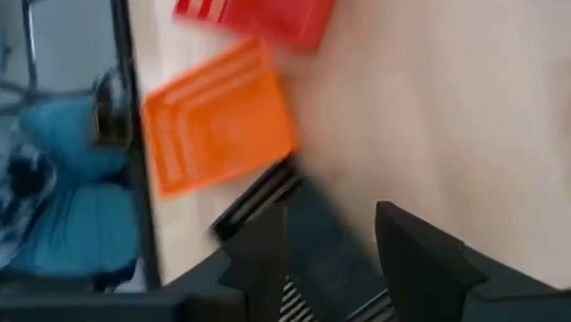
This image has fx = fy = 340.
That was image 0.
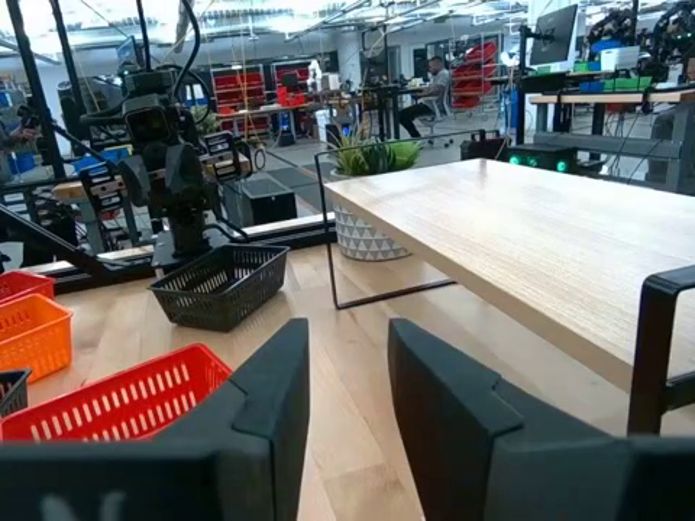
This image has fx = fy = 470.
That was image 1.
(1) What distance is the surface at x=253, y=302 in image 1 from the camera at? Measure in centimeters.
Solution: 55.8 cm
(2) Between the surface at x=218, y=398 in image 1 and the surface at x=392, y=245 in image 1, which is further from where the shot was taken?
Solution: the surface at x=392, y=245 in image 1
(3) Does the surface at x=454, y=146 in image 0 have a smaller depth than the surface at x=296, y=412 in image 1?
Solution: nope
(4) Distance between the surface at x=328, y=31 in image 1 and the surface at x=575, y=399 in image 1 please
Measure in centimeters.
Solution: 357.3 cm
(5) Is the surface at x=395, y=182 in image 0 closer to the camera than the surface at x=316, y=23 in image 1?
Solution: yep
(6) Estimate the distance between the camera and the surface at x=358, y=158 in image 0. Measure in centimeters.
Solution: 31.8 cm
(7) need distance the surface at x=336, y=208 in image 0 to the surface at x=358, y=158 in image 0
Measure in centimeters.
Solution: 5.2 cm
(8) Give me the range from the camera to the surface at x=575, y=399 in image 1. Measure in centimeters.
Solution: 37.4 cm
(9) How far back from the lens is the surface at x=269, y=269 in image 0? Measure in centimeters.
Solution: 6.9 cm
